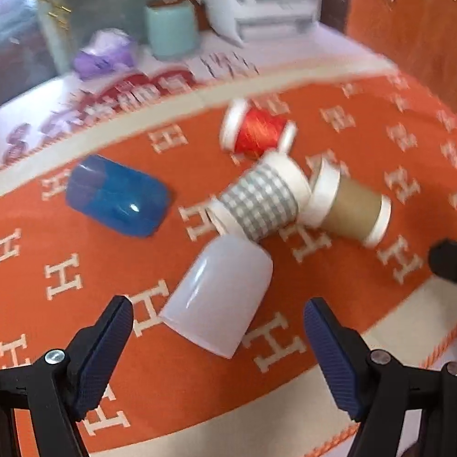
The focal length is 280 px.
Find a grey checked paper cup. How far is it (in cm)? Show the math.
Location: (266, 199)
Edge pixels: (226, 234), (300, 168)
Size in pixels = √((300 - 226)² + (234 - 168)²) = 99 px
Physical size ≈ 9.2 cm
Distance = focal length · physical size / size in pixels = 280 · 9.2 / 99 = 26.0 cm
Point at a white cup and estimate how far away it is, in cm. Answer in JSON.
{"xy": [212, 307], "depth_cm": 20.8}
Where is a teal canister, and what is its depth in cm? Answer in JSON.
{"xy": [171, 24], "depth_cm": 47.9}
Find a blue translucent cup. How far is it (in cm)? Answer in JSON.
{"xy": [115, 195], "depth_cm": 27.4}
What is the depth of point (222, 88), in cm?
46.4
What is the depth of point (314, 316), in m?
0.10
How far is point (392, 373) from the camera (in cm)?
6.3
